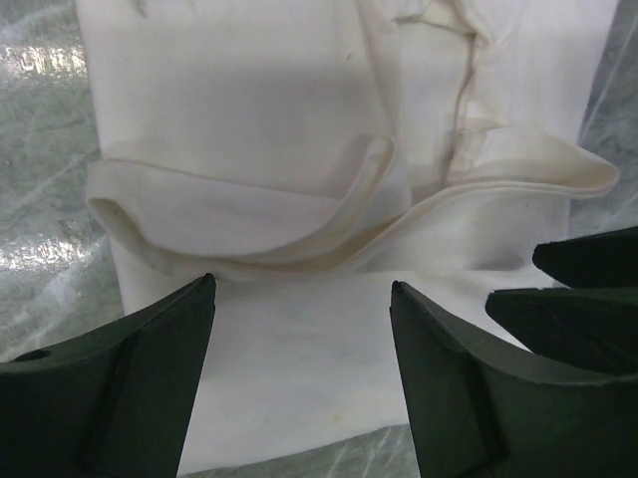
[request] Could you estimate how far the t-shirt at [249, 119] is from the camera?
[reply] 6.6 inches
[request] Which would the camera see as farther away: the point at [391, 118] or the point at [374, 196]?
[reply] the point at [391, 118]
[request] depth check: the point at [323, 60] vs the point at [289, 439], which is farther
[reply] the point at [289, 439]
[request] What's the range from the camera to the point at [497, 305]?
[reply] 6.7 inches
[request] What's the z-distance of the point at [112, 56] from the camera?
[reply] 5.6 inches
[request] What depth would a depth sensor at the camera report for the point at [607, 124]?
[reply] 9.7 inches
